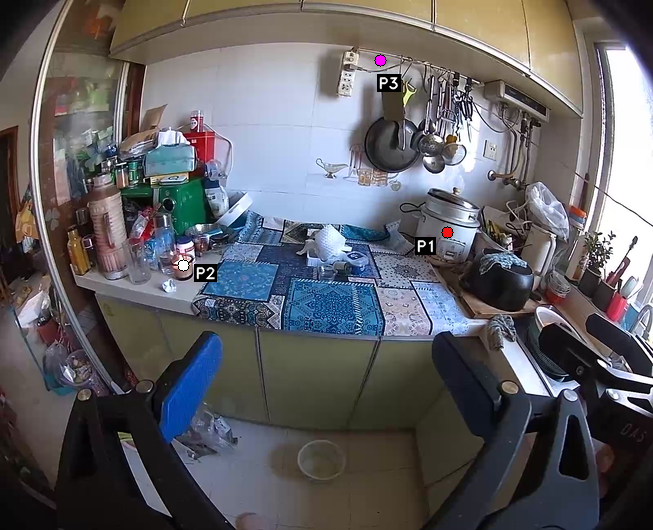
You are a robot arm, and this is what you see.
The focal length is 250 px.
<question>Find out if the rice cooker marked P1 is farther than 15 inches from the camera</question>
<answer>yes</answer>
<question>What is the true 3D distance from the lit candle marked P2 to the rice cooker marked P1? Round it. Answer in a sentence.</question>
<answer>My estimate is 33 inches.</answer>
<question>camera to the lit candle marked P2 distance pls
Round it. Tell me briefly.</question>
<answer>About 24 inches from the camera.</answer>
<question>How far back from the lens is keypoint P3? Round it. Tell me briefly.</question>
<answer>About 27 inches from the camera.</answer>
